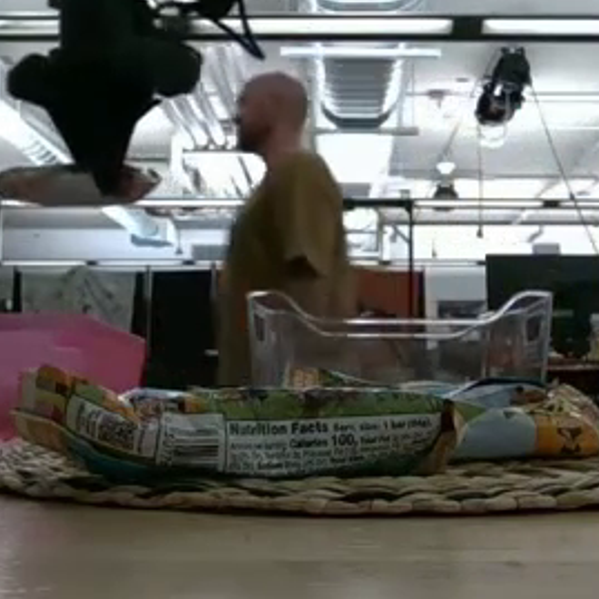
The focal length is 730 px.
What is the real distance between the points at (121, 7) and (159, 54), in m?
0.079
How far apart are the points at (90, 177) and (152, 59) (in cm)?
12.4
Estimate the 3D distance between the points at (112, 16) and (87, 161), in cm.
10.8
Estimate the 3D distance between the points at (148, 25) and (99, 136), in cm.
9.5
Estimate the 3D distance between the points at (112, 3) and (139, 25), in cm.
3.6
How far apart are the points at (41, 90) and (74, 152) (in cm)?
9.3
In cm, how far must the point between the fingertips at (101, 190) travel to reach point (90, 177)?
1.3
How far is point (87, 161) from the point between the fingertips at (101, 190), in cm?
2.4
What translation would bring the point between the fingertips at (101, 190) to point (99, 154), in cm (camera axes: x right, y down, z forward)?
0.6, -2.3, -2.2
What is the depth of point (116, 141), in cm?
54.7
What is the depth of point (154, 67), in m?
0.481
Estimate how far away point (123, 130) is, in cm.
54.8
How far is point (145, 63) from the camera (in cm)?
47.6
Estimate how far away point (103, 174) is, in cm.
54.8
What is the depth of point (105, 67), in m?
0.490
